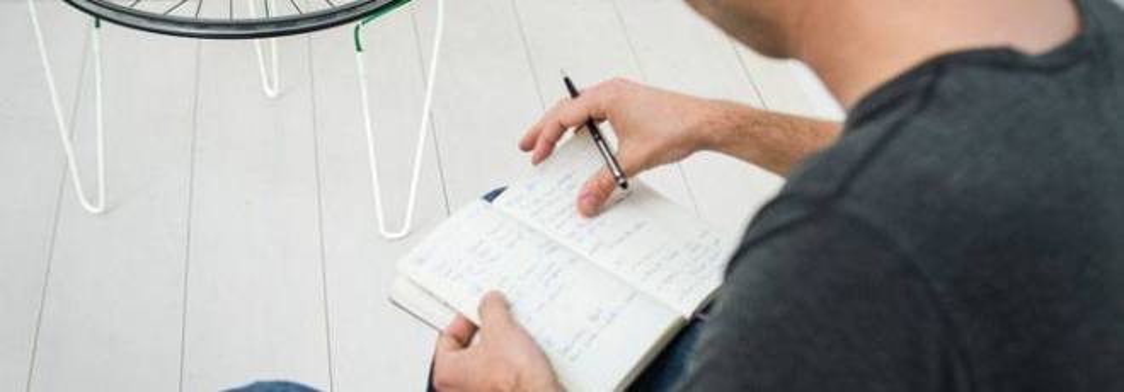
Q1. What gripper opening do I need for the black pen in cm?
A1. 1

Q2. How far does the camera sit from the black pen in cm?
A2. 148

